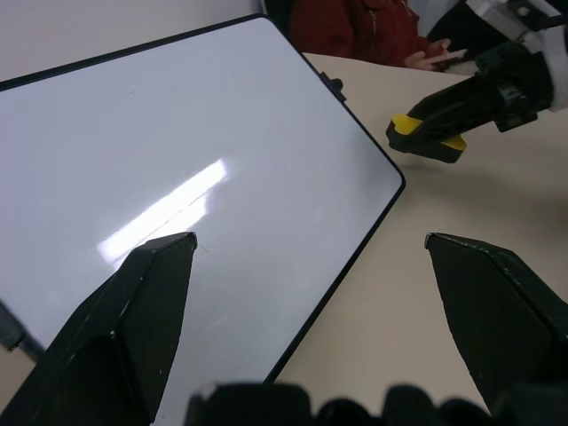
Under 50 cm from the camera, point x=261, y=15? yes
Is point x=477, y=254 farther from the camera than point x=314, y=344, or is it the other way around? It would be point x=314, y=344.
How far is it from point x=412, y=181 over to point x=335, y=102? Roughly 11.0 cm in a straight line.
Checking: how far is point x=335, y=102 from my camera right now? The depth is 31.4 cm.
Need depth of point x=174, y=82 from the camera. Close to 22.7 cm.
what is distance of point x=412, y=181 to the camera About 34.5 cm.
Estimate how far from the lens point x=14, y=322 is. The camera is 13.5 cm from point x=14, y=322.
